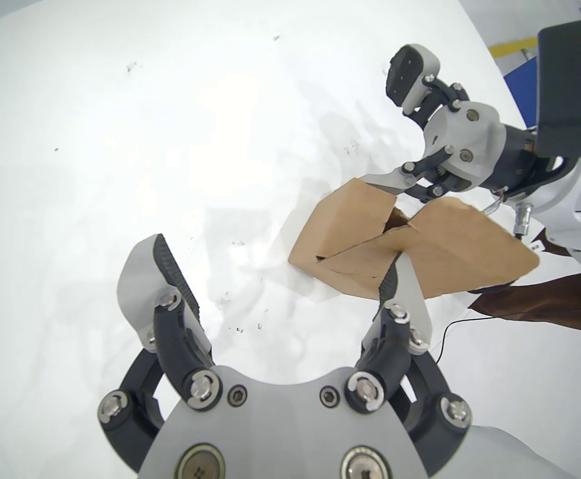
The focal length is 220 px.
When you look at this photo, can you tell me which of the two, the spot at pixel 362,144 or the carton located at 359,232, is positioned farther away from the camera that took it?
A: the carton located at 359,232
B: the spot at pixel 362,144
-> B
Which would the camera see as farther away: the spot at pixel 101,95 or the spot at pixel 363,56?
A: the spot at pixel 101,95
B: the spot at pixel 363,56
-> B
Distance from camera to the spot at pixel 172,201 minus distance to the spot at pixel 450,176: what is it?
A: 7.2 cm
B: 0.9 cm
C: 1.8 cm
D: 3.6 cm
-> D
What's the camera depth reading for the spot at pixel 145,130?
A: 211.4 cm
B: 21.6 cm
C: 98.8 cm
D: 46.2 cm
-> B
How far is it from the spot at pixel 363,56 over to the spot at pixel 101,95?
A: 61.8 cm
B: 33.2 cm
C: 115.0 cm
-> B
At what distance from the camera does the spot at pixel 273,15 appear?
A: 12.4 cm
B: 26.2 cm
-> B
